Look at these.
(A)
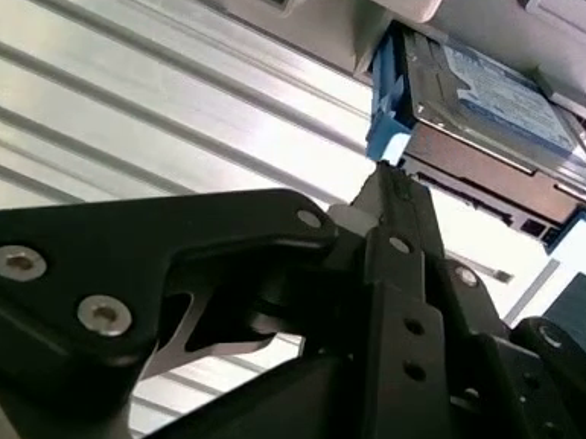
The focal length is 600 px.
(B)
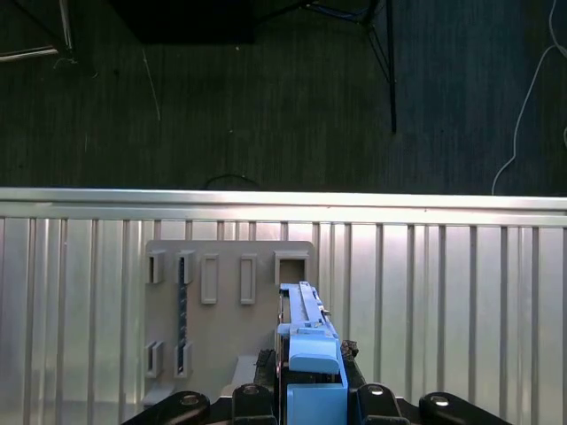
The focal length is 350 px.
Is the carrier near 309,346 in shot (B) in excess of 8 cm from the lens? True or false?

true

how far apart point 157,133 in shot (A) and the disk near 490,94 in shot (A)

20.8 cm

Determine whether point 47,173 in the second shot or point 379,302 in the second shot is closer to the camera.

point 379,302 in the second shot

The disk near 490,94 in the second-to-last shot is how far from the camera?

25.2 cm

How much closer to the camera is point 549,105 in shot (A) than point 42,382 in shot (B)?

14.7 cm

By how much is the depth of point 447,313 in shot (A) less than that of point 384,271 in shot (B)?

32.7 cm

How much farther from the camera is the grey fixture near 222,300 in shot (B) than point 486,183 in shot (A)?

22.5 cm

